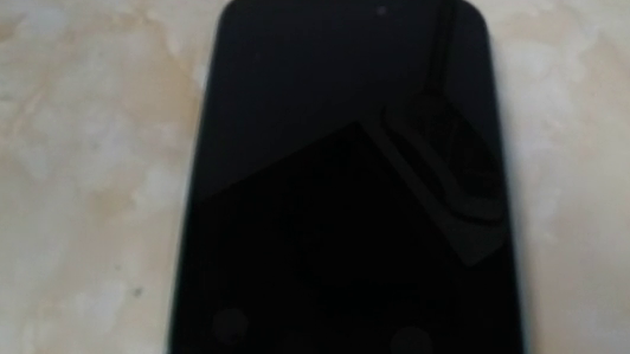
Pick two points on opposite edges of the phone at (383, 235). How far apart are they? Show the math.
True span ≈ 6.9 cm
Edges: (184, 235), (510, 235)
Span in pixels = 510 - 184 = 326 px
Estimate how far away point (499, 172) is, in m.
0.134
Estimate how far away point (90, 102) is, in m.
0.151
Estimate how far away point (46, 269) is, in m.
0.127
